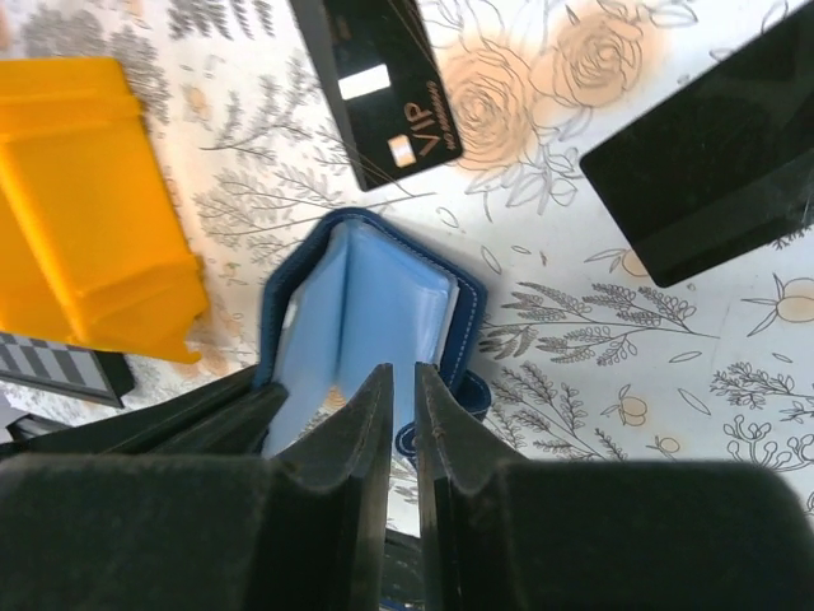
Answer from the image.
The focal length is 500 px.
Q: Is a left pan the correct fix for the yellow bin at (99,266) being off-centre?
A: yes
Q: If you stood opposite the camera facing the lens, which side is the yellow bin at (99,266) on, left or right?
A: right
